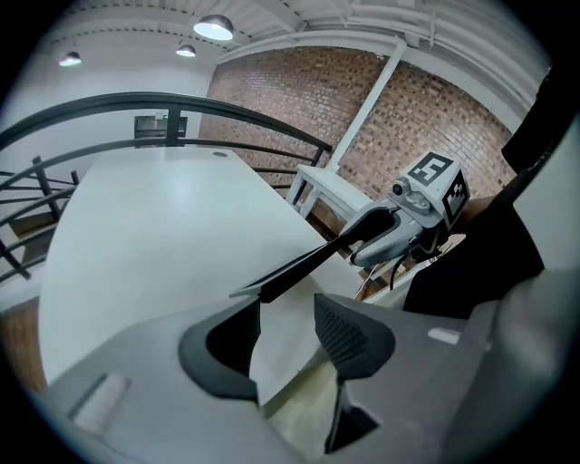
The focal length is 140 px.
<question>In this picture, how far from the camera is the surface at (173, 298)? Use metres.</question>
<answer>Roughly 0.139 m from the viewpoint.</answer>
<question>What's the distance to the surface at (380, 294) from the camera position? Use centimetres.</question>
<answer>102.8 cm or so.</answer>
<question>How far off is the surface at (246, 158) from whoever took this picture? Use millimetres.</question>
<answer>Somewhere near 2564 mm.</answer>
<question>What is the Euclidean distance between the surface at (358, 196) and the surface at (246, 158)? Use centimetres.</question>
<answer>~242.8 cm</answer>
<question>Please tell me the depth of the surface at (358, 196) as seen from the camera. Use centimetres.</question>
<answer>That's 102.3 cm.</answer>
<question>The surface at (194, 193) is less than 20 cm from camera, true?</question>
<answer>nope</answer>
